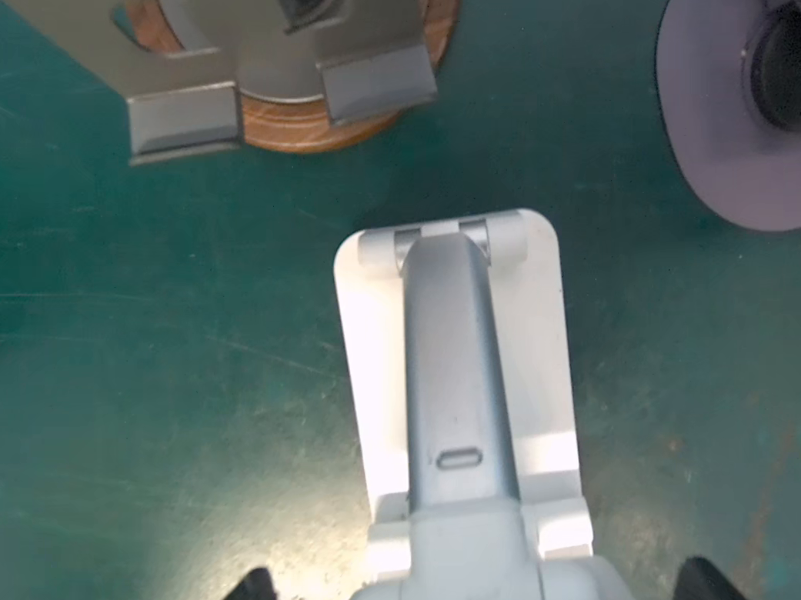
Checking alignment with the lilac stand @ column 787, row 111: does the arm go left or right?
Right.
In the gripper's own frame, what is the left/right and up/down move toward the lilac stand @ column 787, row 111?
Right by 9.4 cm; up by 6.5 cm.
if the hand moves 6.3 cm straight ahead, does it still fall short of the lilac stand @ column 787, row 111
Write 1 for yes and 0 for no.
1
